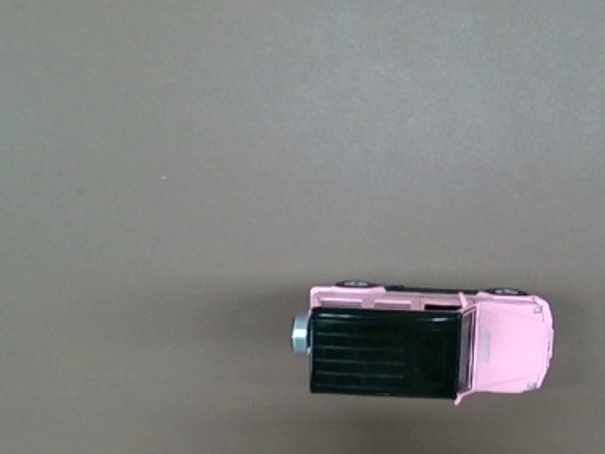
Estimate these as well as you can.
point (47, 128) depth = 0.356 meters.
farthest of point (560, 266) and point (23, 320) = Point (23, 320).
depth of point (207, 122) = 0.341 meters.
